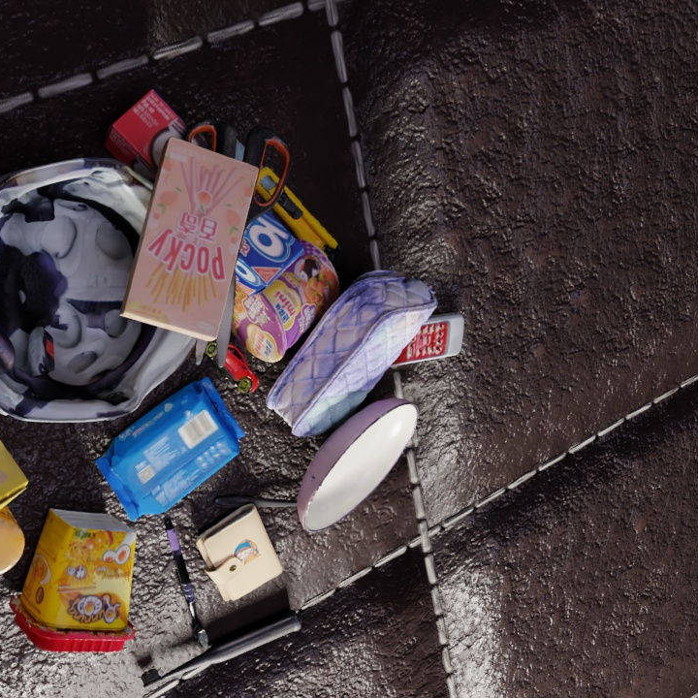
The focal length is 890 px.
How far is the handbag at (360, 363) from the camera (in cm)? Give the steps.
Endpoints: (420, 281), (293, 435)
True span ≈ 21.6 cm
Span in pixels = √((420 - 293)² + (435 - 281)²) = 200 px
Distance = focal length × true span / span in pixels = 890 × 21.6 / 200 = 96.1 cm
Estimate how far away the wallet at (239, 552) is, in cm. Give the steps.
Endpoints: (222, 519), (253, 590)
True span ≈ 9.3 cm
Span in pixels = √((253 - 222)² + (590 - 519)²) = 77 px
Distance = focal length × true span / span in pixels = 890 × 9.3 / 77 = 107.5 cm
